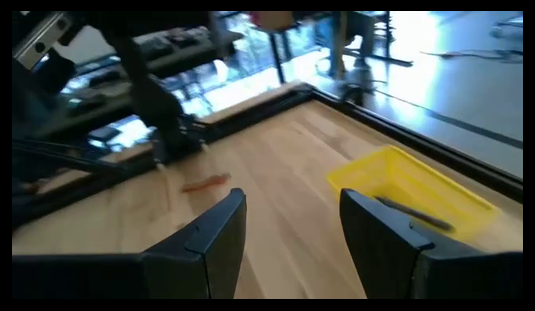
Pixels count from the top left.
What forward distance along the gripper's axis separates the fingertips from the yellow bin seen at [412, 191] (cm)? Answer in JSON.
{"answer_cm": 21.5}
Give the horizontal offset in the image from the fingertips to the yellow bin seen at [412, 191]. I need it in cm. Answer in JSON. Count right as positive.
{"right_cm": 17.9}
